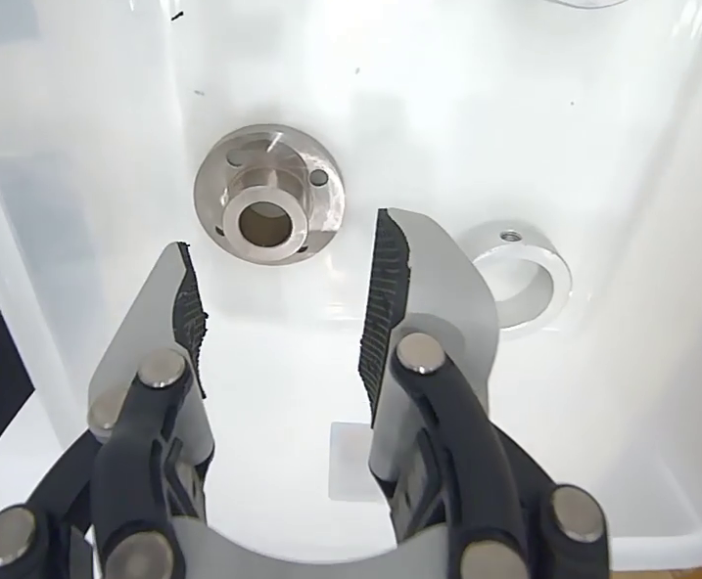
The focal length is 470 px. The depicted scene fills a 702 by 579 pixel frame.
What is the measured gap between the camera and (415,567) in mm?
62

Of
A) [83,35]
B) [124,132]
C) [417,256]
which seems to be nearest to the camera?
[417,256]

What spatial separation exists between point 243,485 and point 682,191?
11.21 inches

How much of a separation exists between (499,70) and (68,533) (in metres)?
0.163

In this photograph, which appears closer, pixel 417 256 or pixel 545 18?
pixel 417 256

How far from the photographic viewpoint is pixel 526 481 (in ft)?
0.260

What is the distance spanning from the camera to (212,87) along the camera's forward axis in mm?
151

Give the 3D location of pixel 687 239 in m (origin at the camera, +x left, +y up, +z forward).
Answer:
(-0.138, 0.020, 0.196)

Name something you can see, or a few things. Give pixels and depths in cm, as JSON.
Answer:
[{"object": "white table", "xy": [403, 75], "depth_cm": 15.1}, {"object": "small shaft collar", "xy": [538, 273], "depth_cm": 20.5}, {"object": "flanged metal hub", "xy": [269, 194], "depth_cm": 15.6}]

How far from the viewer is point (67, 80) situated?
0.484ft

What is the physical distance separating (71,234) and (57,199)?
0.053 feet

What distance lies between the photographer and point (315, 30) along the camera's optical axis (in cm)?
14.1

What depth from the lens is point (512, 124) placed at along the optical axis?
0.532 ft

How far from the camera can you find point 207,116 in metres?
0.158

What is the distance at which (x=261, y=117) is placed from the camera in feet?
0.519

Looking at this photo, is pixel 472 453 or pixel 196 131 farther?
pixel 196 131

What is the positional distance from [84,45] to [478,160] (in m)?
0.139

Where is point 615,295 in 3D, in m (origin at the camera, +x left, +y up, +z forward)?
(-0.116, -0.003, 0.213)
